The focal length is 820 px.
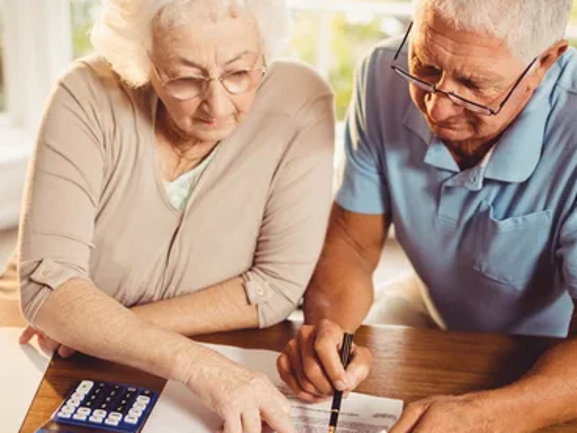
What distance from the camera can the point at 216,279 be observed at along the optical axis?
156cm

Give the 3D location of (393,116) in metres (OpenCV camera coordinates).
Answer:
(0.21, -0.20, 1.63)

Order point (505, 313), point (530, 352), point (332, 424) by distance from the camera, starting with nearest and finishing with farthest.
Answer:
1. point (332, 424)
2. point (530, 352)
3. point (505, 313)

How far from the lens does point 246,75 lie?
1.42m

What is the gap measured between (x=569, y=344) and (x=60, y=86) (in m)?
0.99

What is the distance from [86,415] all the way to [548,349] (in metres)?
0.77

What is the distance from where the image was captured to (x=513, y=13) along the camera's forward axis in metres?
1.25

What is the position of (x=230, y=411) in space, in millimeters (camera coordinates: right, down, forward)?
(-83, 279, 1159)

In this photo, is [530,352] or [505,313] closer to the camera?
[530,352]

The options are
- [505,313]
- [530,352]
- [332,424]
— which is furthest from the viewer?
[505,313]

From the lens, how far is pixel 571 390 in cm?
124

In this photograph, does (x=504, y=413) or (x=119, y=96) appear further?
(x=119, y=96)

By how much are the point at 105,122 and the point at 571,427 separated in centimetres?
93

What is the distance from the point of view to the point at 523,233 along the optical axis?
1505 millimetres

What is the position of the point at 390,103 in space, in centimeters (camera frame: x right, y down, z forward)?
(20, -22, 163)

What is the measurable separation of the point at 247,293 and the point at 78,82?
489 millimetres

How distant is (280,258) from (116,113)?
403mm

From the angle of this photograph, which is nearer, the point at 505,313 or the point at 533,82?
the point at 533,82

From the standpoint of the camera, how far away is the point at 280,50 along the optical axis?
1.50m

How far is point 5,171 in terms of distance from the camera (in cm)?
360

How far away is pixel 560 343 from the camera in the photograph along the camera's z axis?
4.52ft

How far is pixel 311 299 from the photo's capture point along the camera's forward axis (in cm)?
159

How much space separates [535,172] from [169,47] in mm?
678
